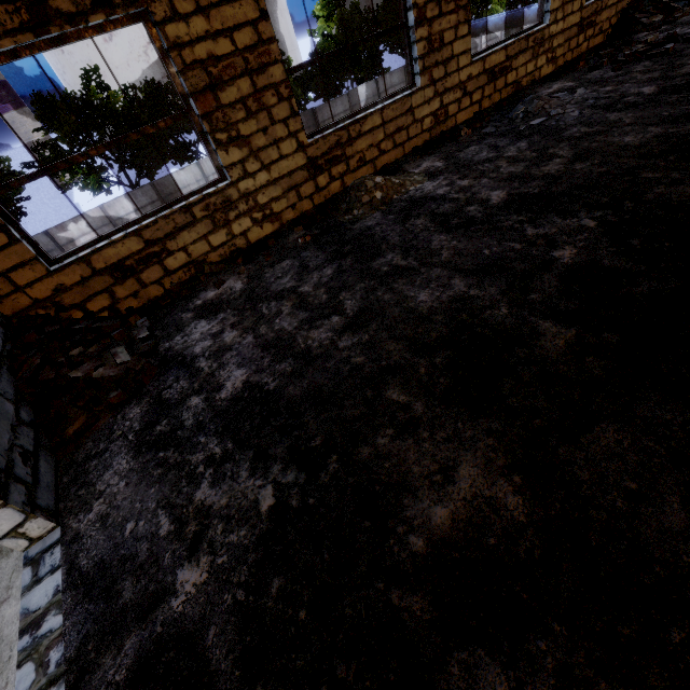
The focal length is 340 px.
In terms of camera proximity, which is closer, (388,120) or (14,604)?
(14,604)

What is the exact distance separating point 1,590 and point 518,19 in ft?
77.9

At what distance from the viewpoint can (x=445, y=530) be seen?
2.14 m

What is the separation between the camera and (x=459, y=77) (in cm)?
752

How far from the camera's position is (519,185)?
5.12m

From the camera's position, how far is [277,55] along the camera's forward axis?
5.32 m

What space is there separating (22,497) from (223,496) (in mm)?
1664

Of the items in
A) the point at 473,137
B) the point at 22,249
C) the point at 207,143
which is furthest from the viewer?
the point at 473,137

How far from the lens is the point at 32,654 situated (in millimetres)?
2279

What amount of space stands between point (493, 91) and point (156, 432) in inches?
396

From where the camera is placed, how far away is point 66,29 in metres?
3.97

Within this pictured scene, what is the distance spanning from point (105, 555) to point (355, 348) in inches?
105

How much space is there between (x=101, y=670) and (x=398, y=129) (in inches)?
338

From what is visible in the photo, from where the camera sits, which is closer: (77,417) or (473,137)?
(77,417)

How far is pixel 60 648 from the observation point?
7.42 ft

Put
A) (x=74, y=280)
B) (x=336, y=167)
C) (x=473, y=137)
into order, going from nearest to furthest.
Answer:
(x=74, y=280) < (x=336, y=167) < (x=473, y=137)

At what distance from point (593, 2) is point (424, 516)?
13611 millimetres

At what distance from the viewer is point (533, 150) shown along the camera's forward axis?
5.90 meters

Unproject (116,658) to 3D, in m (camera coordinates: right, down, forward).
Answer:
(-1.41, 1.94, 2.13)

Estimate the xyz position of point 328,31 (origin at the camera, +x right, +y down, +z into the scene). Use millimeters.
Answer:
(-1453, -27234, 30000)

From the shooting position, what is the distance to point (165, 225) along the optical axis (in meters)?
5.38

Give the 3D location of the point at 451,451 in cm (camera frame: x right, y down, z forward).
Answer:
(77, 77, 250)

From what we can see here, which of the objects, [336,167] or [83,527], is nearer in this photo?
[83,527]
